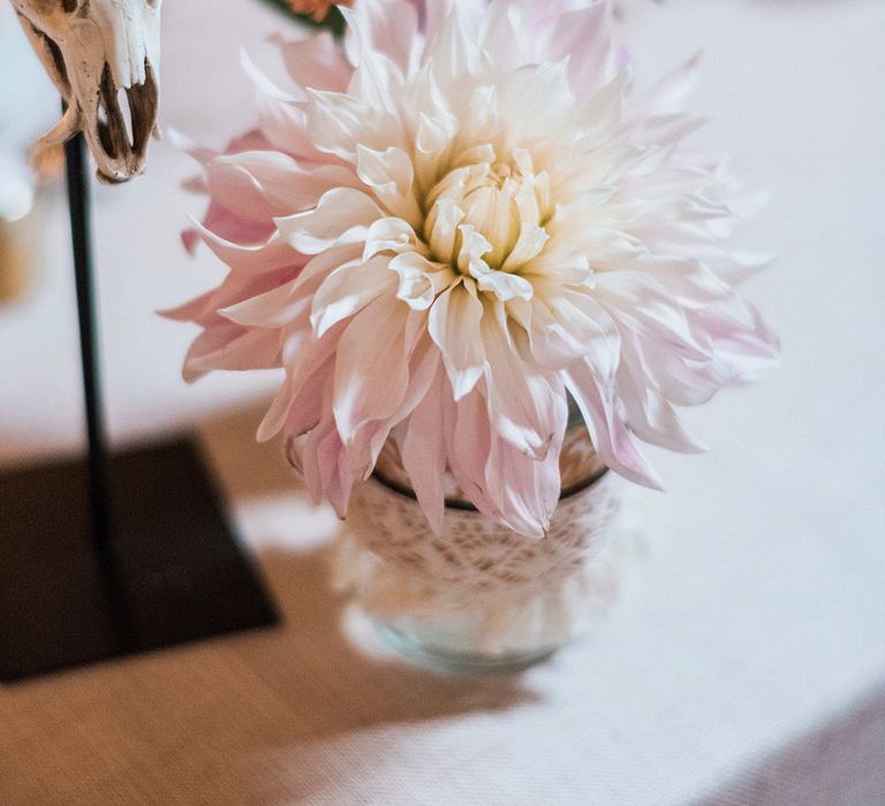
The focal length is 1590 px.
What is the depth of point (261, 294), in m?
0.41
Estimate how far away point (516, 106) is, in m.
0.40
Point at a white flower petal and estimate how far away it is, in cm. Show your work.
Position in the image: (459, 335)
Opposite edges: (454, 286), (464, 394)
Size in the image = sqrt((464 - 454)^2 + (394 - 286)^2) = 108 px
Physical size ≈ 2.7 cm
Distance = focal length * physical size / size in the image = 1590 * 2.7 / 108 = 39.8 cm
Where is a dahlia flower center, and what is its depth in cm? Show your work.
Position in the image: (485, 210)
Opposite edges: (433, 257), (530, 168)
Size in the image = sqrt((530 - 433)^2 + (257 - 168)^2) = 132 px
Physical size ≈ 3.3 cm
Distance = focal length * physical size / size in the image = 1590 * 3.3 / 132 = 39.8 cm
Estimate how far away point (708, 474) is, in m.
0.54
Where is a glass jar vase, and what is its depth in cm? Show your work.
Position in the image: (481, 567)
Opposite edges: (333, 580), (626, 553)
Size in the image = sqrt((626 - 333)^2 + (580 - 553)^2) = 294 px
Physical size ≈ 8.3 cm
Distance = focal length * physical size / size in the image = 1590 * 8.3 / 294 = 44.9 cm
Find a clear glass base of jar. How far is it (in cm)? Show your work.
Position in the image: (454, 647)
Opposite edges: (376, 631), (549, 656)
Size in the image = sqrt((549 - 376)^2 + (656 - 631)^2) = 175 px
Physical size ≈ 5.2 cm
Distance = focal length * physical size / size in the image = 1590 * 5.2 / 175 = 47.2 cm
